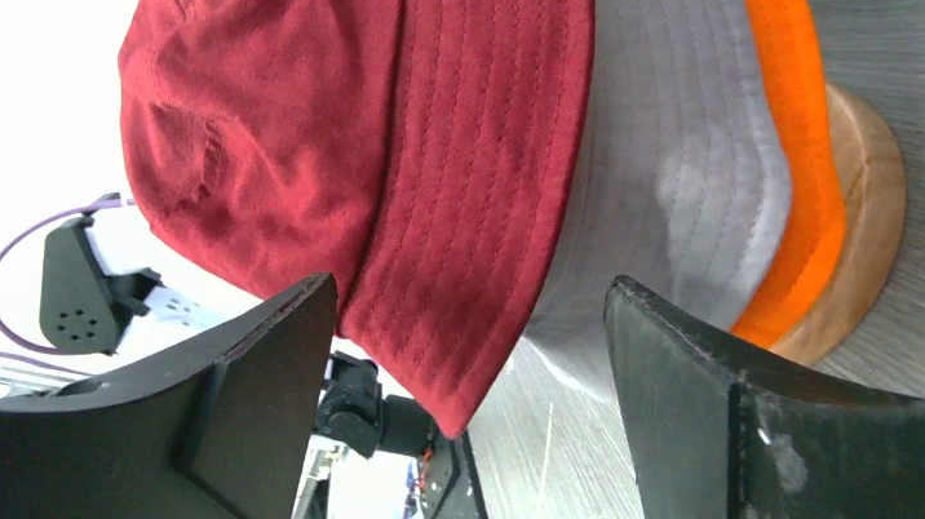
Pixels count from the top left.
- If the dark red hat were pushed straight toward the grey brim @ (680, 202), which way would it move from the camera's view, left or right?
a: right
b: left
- a
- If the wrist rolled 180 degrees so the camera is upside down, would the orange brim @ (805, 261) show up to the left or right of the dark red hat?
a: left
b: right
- a
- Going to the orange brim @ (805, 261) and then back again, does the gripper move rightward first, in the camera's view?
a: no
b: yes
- b
